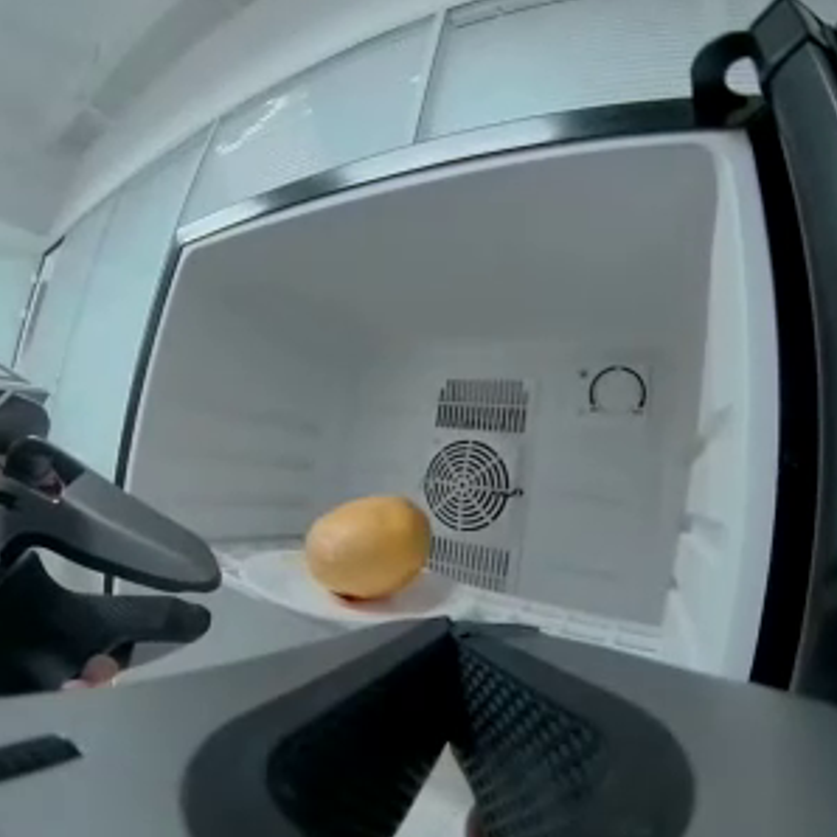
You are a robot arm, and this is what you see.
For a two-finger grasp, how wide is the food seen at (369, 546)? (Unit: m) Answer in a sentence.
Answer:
The width across the food seen at (369, 546) works out to 0.071 m.
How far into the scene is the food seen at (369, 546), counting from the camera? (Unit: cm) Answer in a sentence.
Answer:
The distance from the camera to the food seen at (369, 546) is 22.9 cm.
